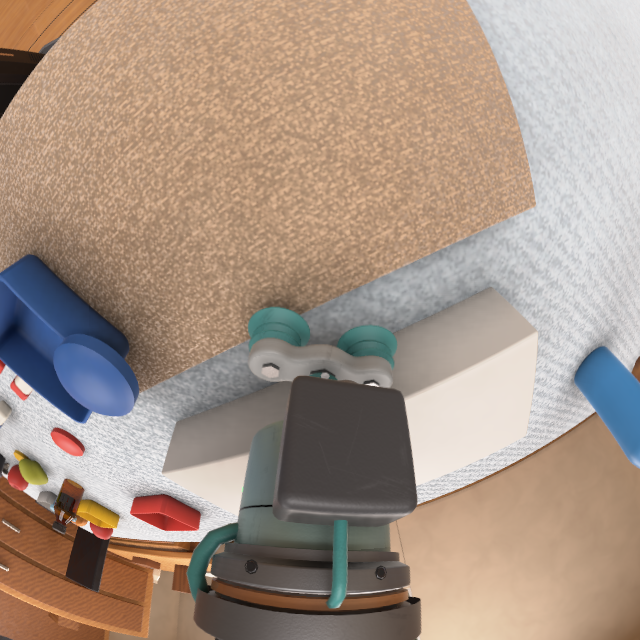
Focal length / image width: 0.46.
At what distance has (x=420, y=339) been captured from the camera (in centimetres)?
18.8

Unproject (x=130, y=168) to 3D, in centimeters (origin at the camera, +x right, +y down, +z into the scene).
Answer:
(-9.2, -7.3, 10.8)

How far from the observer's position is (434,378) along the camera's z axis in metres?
0.160

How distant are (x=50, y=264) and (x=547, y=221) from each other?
13.47 inches

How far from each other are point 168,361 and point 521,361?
22.7 centimetres

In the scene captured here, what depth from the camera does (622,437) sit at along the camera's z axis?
17.7 cm

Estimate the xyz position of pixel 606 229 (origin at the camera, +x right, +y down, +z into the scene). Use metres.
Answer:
(0.259, -0.082, 0.166)

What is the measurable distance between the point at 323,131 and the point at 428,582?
3.529 m

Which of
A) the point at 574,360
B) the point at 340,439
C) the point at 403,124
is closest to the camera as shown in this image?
the point at 340,439

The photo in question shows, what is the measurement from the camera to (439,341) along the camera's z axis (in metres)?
0.179

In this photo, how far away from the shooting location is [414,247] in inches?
5.65

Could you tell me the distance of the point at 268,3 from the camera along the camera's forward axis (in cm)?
7.2

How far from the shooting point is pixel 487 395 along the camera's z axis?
0.168 meters

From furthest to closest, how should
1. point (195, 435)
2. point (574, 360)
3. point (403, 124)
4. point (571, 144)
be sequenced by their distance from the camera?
point (574, 360)
point (195, 435)
point (571, 144)
point (403, 124)

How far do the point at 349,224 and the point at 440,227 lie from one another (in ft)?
0.158

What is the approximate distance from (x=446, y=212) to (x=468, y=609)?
3468 mm

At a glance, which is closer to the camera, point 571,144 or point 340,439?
point 340,439

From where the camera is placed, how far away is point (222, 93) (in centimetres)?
9.6

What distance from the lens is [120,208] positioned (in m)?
0.118

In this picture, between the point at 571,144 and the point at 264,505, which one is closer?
the point at 264,505

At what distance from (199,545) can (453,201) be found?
0.585ft

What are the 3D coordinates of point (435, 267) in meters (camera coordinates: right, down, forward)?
(0.076, -0.035, 0.181)

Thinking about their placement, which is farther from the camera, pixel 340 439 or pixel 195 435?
pixel 195 435
